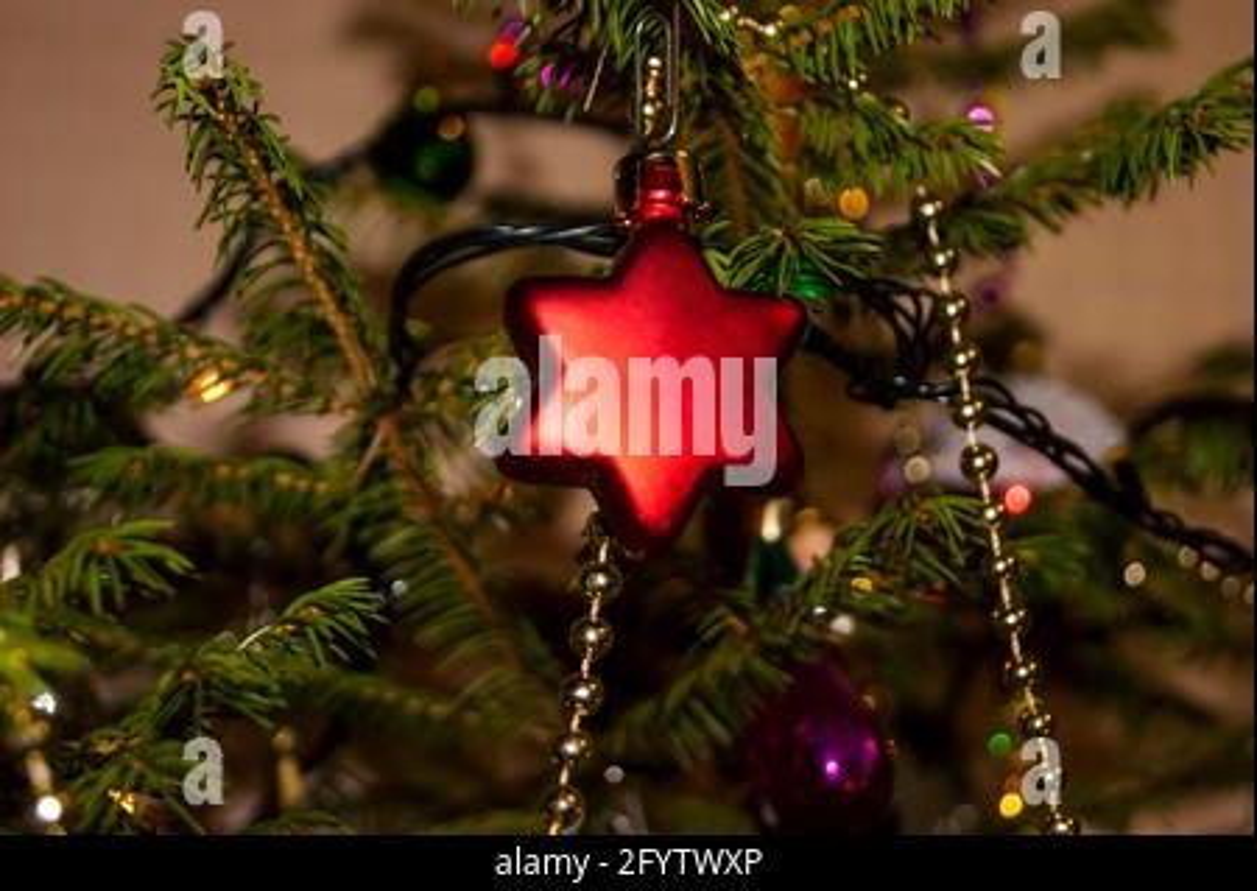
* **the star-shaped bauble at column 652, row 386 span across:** 64 mm
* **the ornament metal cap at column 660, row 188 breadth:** 19 mm
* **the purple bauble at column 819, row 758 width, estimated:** 44 mm
